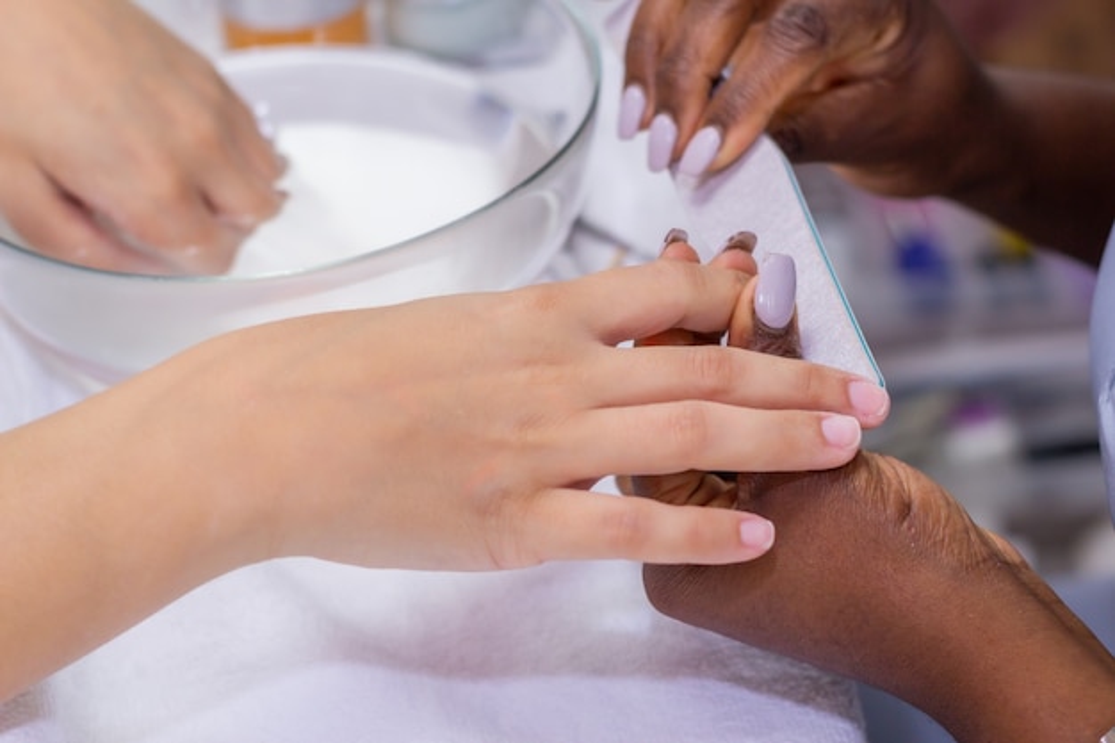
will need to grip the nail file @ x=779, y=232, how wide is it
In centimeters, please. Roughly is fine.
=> 3 centimeters
